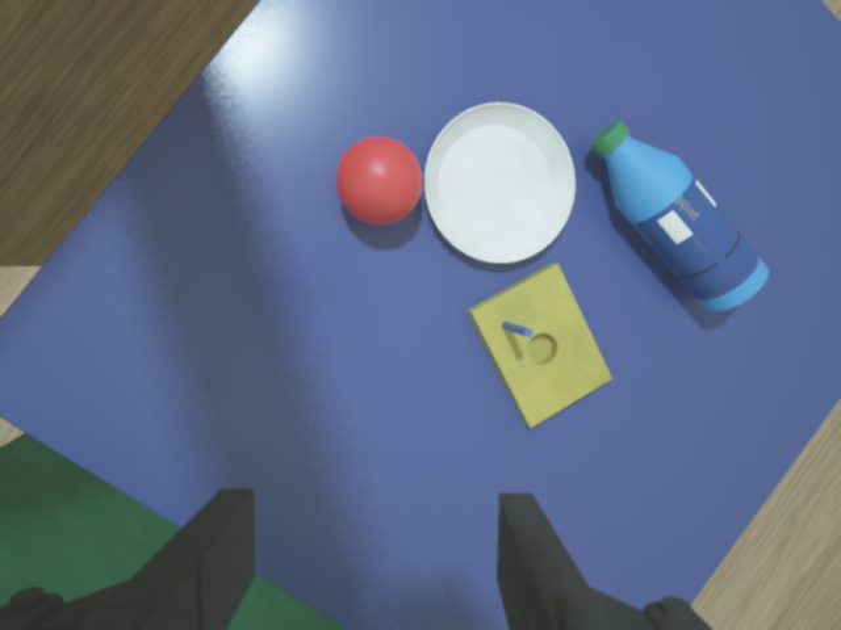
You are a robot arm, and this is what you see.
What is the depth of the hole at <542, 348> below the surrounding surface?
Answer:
1.3cm.
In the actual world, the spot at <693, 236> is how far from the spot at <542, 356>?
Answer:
16.1cm.
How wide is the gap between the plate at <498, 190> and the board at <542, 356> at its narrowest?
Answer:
1.8cm.
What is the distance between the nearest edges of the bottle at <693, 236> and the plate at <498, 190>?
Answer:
1.8cm.
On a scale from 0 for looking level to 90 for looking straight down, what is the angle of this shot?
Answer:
78°.
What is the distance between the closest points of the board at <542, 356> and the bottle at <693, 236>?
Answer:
7.1cm.
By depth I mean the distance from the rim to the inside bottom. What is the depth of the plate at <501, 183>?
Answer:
1.6cm.
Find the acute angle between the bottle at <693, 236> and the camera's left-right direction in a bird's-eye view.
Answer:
45°.
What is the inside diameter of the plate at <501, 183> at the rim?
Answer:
13.0cm.
